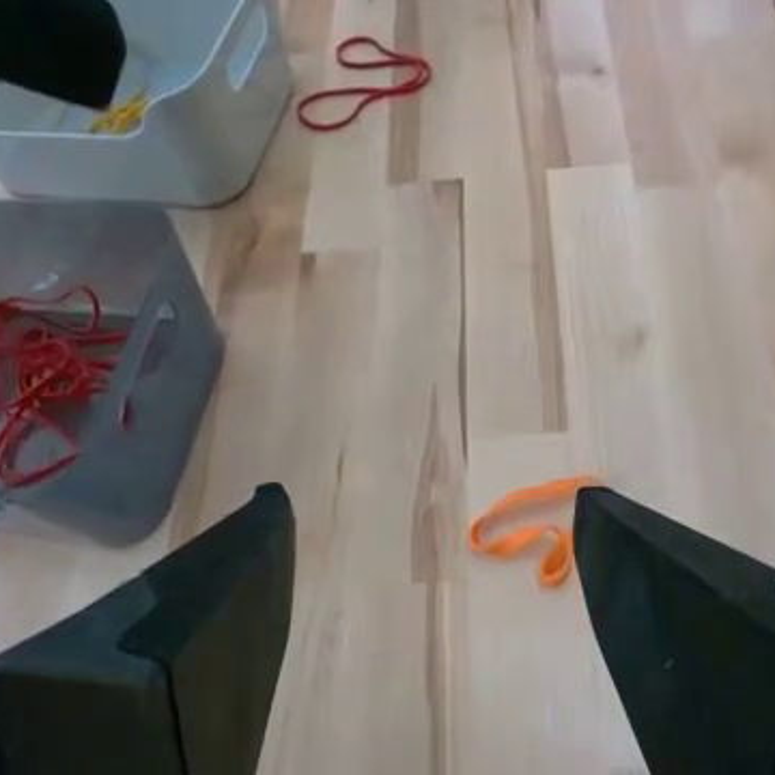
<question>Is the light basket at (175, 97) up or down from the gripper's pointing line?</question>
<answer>up</answer>
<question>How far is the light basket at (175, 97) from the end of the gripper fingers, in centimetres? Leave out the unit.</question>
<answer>29.9</answer>
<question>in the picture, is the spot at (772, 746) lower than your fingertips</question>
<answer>yes</answer>
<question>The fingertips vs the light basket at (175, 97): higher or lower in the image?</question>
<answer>lower</answer>
